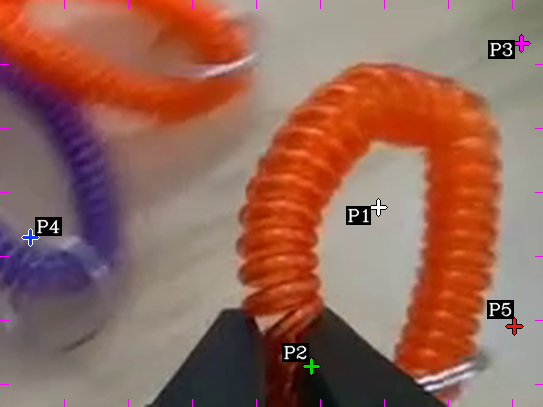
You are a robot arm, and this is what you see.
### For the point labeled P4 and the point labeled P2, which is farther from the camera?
point labeled P4

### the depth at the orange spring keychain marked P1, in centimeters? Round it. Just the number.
20

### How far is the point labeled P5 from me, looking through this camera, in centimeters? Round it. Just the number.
20

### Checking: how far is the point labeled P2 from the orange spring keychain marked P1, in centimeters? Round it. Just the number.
11

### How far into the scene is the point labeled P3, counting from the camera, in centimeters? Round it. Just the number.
21

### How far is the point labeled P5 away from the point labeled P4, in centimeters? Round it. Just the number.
12

